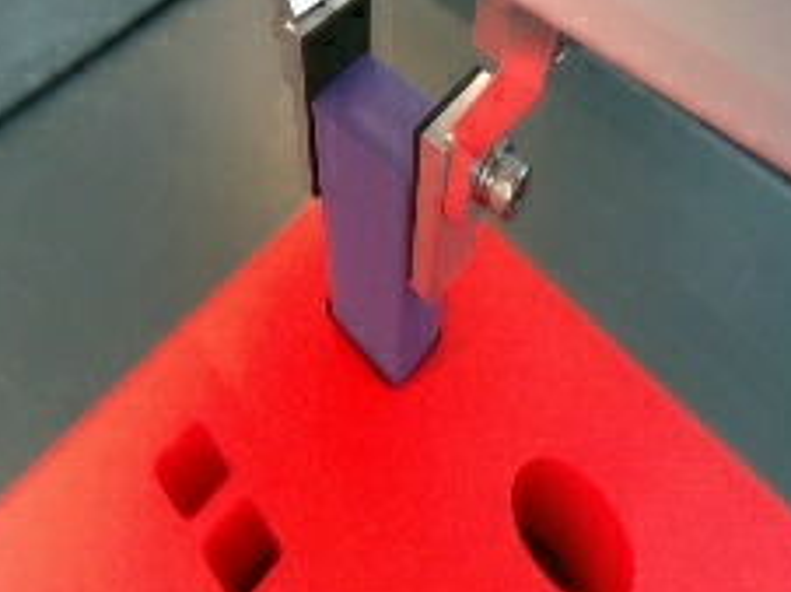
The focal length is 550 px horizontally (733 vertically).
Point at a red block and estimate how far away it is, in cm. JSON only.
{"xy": [257, 548], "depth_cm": 17.5}
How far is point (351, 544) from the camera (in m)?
0.154
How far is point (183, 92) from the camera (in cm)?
30.0
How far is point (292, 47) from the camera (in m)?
0.123
